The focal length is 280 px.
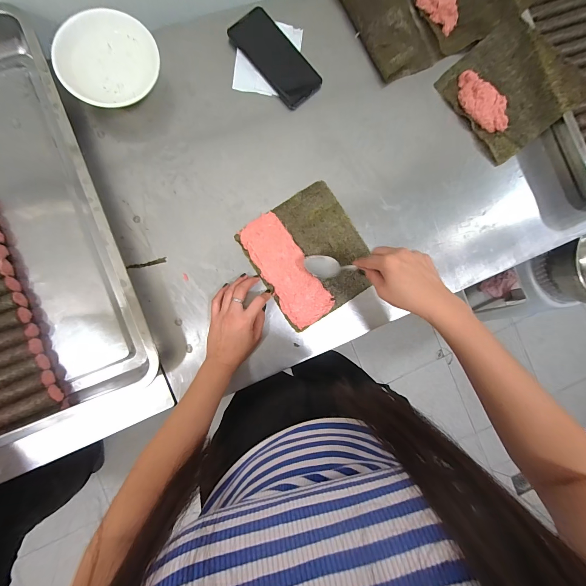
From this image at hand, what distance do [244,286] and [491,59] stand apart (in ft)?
2.06

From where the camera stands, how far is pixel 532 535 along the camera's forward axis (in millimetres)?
131

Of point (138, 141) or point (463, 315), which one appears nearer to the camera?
point (463, 315)

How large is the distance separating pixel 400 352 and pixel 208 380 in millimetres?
1146

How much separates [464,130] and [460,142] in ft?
0.08

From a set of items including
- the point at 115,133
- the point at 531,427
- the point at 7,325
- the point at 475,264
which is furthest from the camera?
the point at 475,264

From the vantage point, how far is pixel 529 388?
0.975 feet

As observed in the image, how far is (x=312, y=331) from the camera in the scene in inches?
18.92

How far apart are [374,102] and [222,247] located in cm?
37.6

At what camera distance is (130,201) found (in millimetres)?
447

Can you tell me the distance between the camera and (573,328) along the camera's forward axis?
1.41 m

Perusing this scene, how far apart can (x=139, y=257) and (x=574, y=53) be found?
2.909 feet

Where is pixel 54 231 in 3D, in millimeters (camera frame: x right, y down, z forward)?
(-367, -95, 430)

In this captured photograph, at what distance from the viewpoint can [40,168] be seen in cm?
42.7

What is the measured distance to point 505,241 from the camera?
533mm

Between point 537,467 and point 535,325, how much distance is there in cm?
145.9

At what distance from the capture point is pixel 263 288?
0.47m

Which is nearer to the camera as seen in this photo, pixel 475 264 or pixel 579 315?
pixel 475 264

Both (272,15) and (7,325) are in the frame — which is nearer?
(7,325)

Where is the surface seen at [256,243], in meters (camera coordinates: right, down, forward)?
(-0.061, -0.082, 0.466)

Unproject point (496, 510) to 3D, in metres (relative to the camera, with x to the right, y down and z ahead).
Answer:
(0.100, 0.107, 0.142)

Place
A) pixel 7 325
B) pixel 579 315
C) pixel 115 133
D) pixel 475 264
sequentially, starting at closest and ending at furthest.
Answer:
pixel 7 325
pixel 115 133
pixel 475 264
pixel 579 315

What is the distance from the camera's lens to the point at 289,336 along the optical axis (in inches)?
18.55
